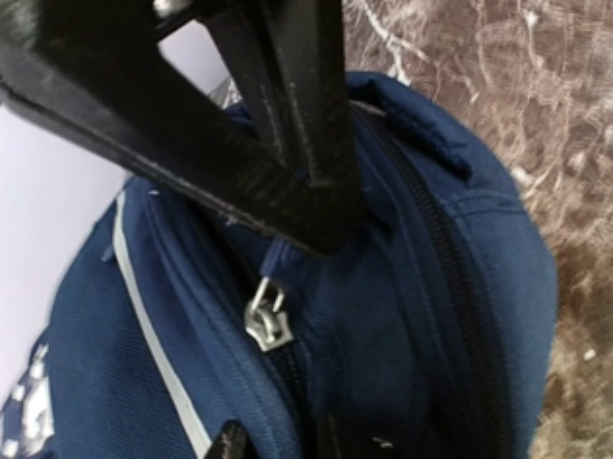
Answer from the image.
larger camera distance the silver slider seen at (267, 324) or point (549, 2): point (549, 2)
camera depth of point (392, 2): 24.9 centimeters
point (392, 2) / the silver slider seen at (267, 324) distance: 25.7 centimeters
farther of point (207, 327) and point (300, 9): point (207, 327)
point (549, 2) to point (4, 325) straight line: 65.5 centimeters
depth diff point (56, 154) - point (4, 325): 12.5 centimeters
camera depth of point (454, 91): 18.6 centimeters
